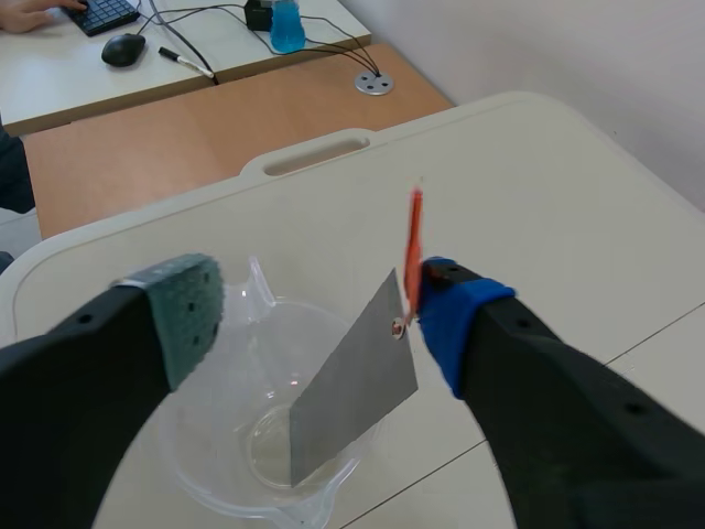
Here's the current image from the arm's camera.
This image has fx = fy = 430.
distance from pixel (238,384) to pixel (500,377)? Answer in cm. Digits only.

18.6

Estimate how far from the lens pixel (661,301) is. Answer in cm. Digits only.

32.5

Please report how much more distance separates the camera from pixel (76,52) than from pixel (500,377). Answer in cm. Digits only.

72.2

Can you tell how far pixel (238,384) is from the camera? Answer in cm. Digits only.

24.6

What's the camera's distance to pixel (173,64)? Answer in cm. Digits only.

81.0

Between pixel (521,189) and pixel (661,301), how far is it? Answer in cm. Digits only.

14.1

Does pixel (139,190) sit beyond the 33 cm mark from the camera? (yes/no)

yes

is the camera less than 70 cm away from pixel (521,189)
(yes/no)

yes

